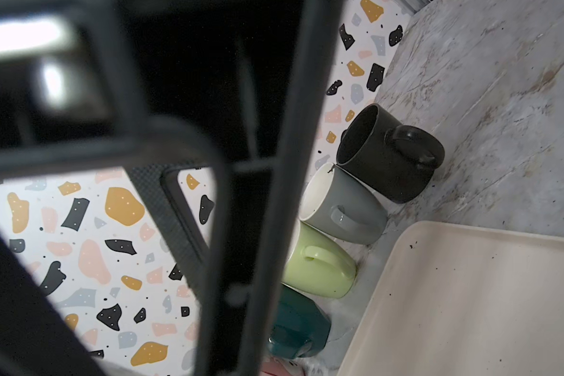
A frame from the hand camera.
object width the black mug at 390,154 - 8.3 centimeters
est. length of the black mug at 390,154 - 12.3 centimeters
